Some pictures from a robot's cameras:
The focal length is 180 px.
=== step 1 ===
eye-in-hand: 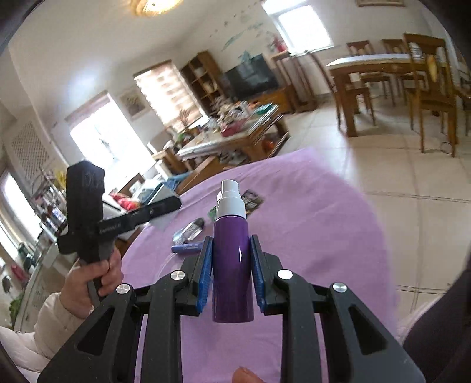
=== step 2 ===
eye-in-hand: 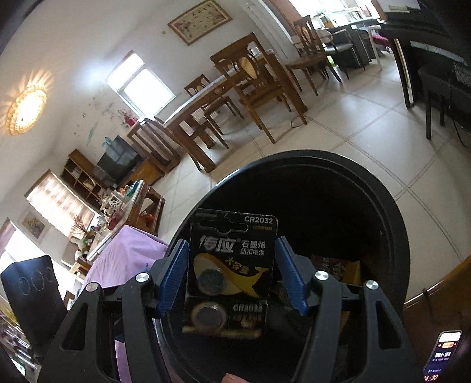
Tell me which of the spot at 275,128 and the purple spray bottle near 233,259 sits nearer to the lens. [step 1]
The purple spray bottle near 233,259.
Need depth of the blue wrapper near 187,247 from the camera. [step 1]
0.33 meters.
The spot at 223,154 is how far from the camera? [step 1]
2.27 meters.
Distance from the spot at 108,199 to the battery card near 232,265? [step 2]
2.68 meters.
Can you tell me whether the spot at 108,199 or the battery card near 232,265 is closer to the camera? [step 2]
The battery card near 232,265.
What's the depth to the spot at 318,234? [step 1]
0.22 meters.
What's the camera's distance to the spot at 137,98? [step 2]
2.75 meters.
